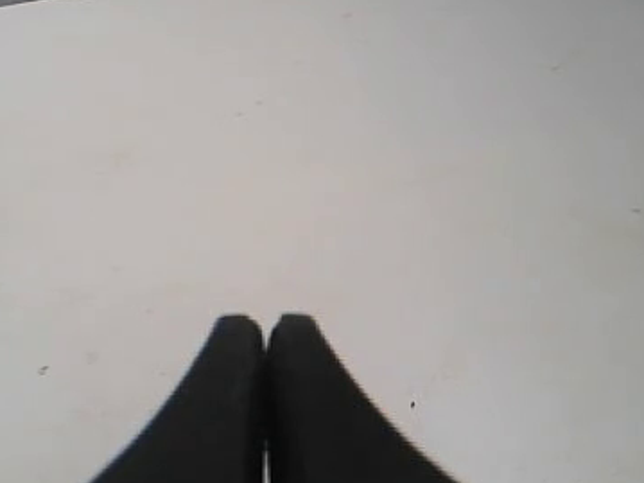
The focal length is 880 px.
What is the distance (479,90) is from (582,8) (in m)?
0.103

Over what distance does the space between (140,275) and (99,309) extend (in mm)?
25

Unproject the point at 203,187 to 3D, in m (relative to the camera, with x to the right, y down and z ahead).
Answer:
(-0.060, -0.027, 0.447)

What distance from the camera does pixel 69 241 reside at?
42.9 cm

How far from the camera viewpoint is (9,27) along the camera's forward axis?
0.624 metres

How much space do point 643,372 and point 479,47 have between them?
243 millimetres

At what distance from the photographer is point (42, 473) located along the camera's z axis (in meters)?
0.328

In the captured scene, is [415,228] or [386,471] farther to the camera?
[415,228]

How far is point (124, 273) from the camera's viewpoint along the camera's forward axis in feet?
1.331

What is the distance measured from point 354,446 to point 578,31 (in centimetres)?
47.3

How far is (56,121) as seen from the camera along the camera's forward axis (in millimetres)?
516

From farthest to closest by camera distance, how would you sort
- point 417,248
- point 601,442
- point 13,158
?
point 13,158, point 417,248, point 601,442

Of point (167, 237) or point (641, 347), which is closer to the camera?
point (641, 347)

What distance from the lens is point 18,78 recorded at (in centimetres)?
56.3

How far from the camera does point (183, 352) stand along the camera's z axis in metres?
0.364

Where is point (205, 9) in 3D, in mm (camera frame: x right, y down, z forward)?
(-81, -161, 602)

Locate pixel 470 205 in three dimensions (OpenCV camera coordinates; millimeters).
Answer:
(68, -17, 411)

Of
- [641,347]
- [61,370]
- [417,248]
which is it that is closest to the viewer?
[641,347]

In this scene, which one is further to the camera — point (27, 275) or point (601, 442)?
point (27, 275)

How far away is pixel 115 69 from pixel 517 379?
0.341 m

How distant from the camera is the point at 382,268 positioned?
0.388 meters

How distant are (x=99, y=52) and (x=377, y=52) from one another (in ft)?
0.617

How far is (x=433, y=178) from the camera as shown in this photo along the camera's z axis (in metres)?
0.430
